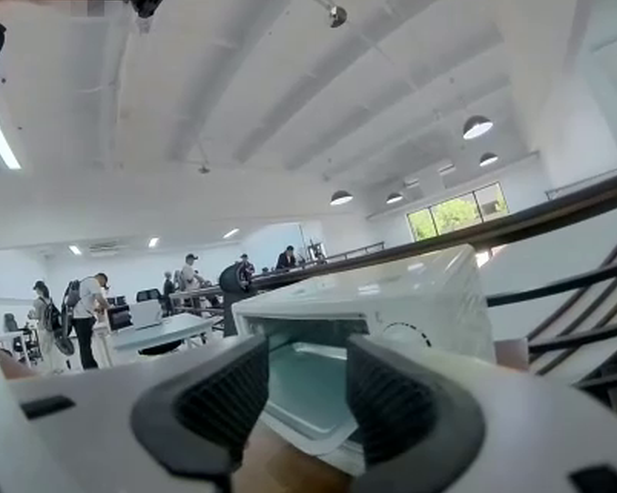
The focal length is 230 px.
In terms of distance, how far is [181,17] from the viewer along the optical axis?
1.487m

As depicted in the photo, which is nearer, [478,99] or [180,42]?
[180,42]

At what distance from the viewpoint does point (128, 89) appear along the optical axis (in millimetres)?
2052

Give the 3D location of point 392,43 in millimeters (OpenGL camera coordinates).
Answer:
(1236, 2889, -2492)

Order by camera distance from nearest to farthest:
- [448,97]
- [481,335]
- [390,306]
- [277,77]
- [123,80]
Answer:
[390,306] < [481,335] < [123,80] < [277,77] < [448,97]

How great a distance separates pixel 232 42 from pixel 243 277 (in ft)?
8.803

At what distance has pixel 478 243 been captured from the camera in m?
0.604

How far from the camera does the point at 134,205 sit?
3530 mm

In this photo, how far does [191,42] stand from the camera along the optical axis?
6.003 ft

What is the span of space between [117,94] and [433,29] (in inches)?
170.10

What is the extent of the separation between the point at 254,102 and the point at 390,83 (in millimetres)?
2468

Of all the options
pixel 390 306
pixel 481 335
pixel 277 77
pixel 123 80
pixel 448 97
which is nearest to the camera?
pixel 390 306

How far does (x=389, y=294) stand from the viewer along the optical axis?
230 millimetres

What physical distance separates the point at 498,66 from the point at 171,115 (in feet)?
19.341

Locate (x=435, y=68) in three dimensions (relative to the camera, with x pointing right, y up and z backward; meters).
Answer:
(2.258, 3.061, -3.053)

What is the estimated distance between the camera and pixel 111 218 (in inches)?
127.70

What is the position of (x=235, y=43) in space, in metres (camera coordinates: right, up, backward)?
(-0.860, 2.345, -2.032)

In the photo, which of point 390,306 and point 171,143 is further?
point 171,143

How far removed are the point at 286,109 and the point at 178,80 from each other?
188.9 cm

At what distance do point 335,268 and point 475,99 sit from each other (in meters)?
5.381

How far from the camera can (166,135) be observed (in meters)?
3.273

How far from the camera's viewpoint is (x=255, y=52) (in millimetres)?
2088

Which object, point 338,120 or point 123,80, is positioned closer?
point 123,80
